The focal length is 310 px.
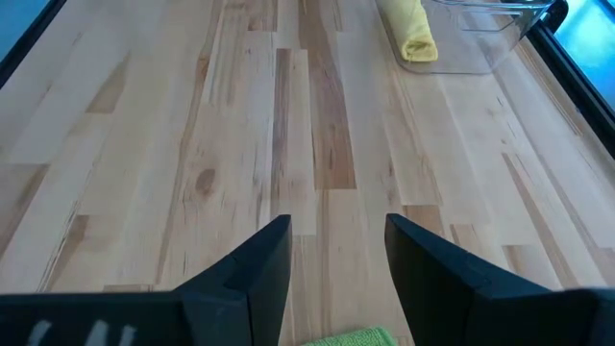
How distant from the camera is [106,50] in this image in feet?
1.35

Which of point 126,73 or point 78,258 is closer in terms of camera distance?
point 78,258

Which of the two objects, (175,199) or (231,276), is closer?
(231,276)

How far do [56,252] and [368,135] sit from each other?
1.059 feet

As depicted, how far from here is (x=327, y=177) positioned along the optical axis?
0.33 metres

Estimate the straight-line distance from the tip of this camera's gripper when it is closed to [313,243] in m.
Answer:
0.18

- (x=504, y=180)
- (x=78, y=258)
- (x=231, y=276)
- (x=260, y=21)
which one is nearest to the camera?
(x=231, y=276)

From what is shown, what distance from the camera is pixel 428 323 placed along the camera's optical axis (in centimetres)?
7.5

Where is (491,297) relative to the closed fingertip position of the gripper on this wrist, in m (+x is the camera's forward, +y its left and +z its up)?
(-0.056, -0.021, -0.003)

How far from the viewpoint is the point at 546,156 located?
0.37m

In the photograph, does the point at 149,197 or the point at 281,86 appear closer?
the point at 149,197

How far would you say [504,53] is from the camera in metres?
0.45

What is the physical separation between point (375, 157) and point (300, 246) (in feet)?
0.44

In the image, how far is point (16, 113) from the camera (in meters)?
0.34

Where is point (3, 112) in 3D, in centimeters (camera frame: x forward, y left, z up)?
(33.9, 33.8, 6.8)

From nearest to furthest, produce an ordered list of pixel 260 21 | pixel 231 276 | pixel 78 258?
1. pixel 231 276
2. pixel 78 258
3. pixel 260 21

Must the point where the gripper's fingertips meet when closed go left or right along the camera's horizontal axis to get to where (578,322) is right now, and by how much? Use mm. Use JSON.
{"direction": "right", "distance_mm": 22}

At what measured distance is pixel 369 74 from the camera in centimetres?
43.0

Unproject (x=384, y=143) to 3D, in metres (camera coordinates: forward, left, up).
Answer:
(0.362, -0.087, 0.036)

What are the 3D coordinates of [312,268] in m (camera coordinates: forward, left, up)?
(0.274, -0.002, -0.083)

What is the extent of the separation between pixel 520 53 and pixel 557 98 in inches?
4.06

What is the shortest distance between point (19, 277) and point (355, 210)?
28.9 centimetres

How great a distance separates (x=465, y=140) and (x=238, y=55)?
12.49 inches

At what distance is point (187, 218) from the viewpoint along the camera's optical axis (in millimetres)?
290

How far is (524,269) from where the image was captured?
0.950 ft

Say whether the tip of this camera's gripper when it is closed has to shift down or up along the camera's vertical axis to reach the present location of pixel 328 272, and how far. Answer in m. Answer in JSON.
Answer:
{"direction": "down", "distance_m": 0.068}

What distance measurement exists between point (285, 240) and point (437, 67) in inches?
17.33
